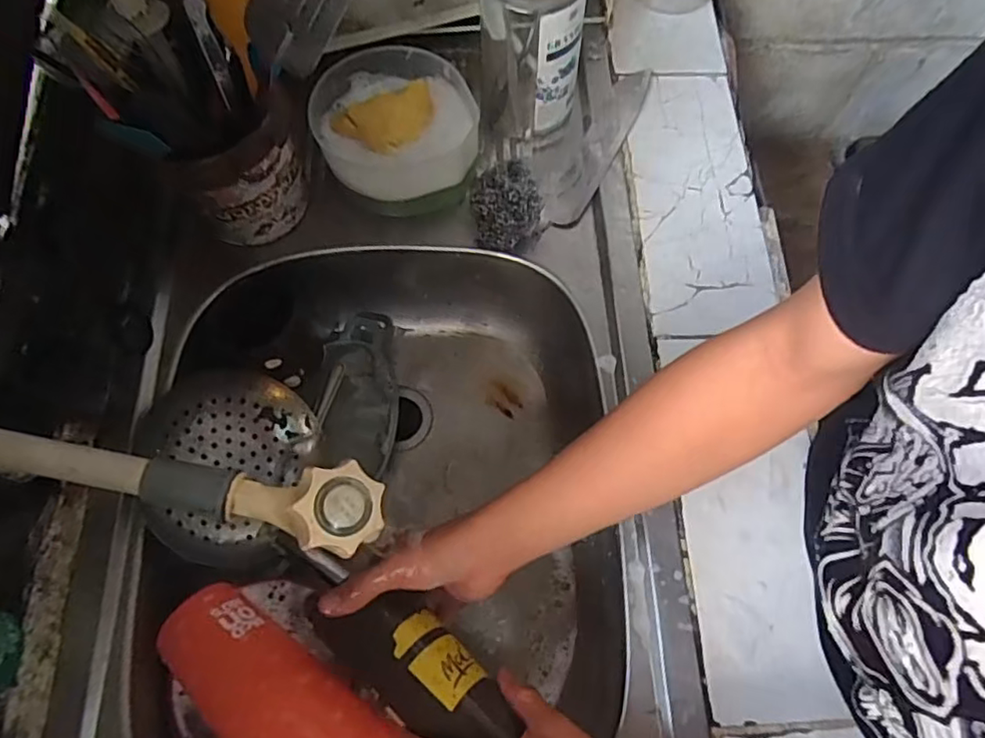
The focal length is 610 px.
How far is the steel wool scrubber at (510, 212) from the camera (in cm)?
57.1
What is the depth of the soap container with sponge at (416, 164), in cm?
57.4
